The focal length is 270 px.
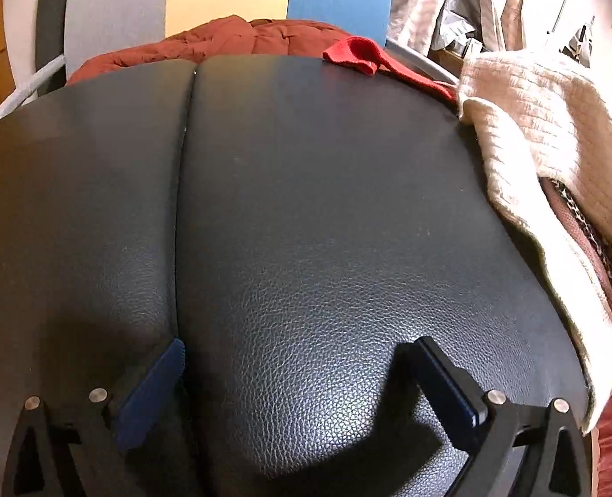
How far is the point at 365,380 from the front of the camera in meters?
0.09

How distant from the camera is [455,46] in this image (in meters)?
0.88

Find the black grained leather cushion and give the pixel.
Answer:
(303, 213)

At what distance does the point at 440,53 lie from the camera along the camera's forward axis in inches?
37.00

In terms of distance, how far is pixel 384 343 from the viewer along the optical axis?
10.1 cm

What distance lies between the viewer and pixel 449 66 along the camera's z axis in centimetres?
95.1

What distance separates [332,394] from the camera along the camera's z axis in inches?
3.41

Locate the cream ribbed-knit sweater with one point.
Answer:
(561, 178)

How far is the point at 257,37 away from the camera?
0.38m

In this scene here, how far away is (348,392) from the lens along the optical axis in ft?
0.29
